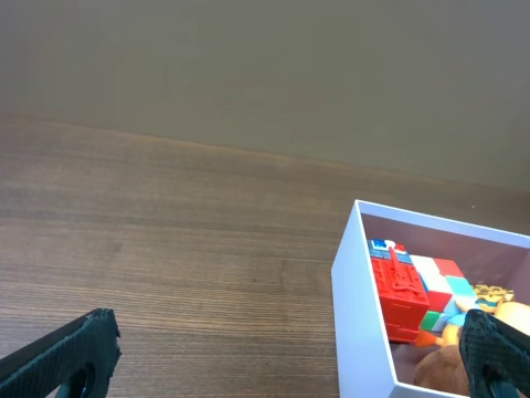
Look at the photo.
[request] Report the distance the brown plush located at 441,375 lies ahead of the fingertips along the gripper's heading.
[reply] 92 mm
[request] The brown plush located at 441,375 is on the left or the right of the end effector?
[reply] right
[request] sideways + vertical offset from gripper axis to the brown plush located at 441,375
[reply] right: 101 mm, down: 138 mm
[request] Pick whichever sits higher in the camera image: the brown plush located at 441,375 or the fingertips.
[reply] the fingertips
